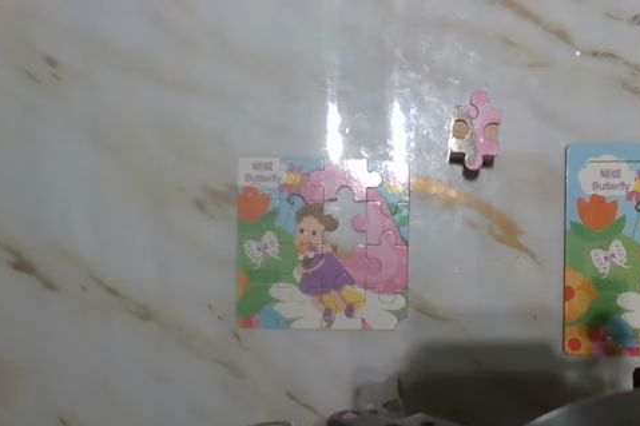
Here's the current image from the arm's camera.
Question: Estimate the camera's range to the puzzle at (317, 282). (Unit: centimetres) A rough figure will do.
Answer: 43 centimetres

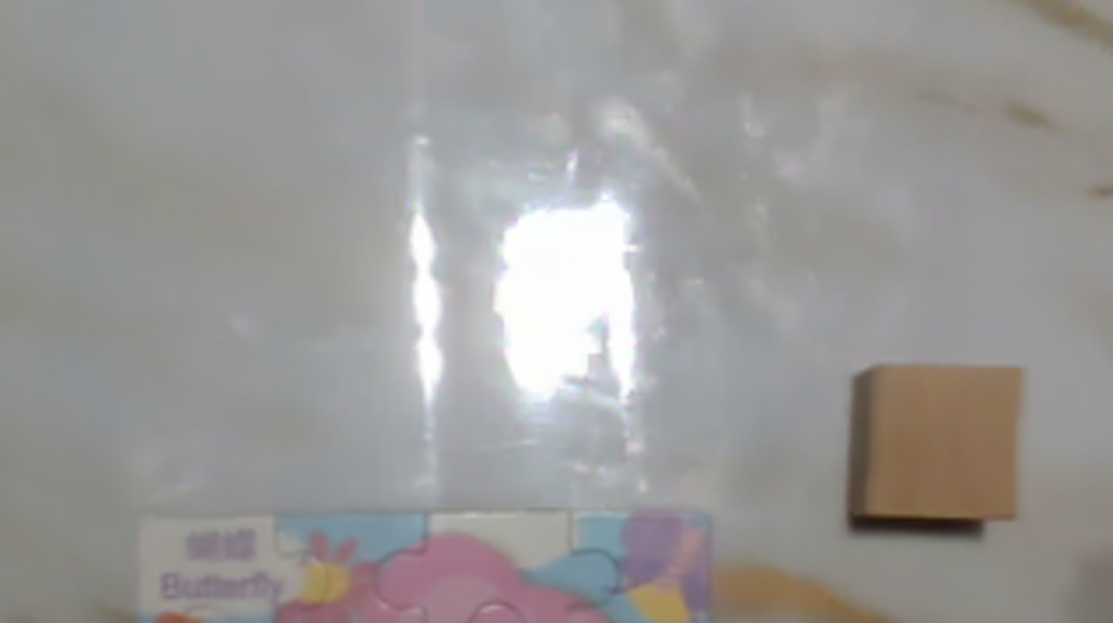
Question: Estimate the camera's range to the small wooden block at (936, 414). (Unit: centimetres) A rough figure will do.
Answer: 31 centimetres

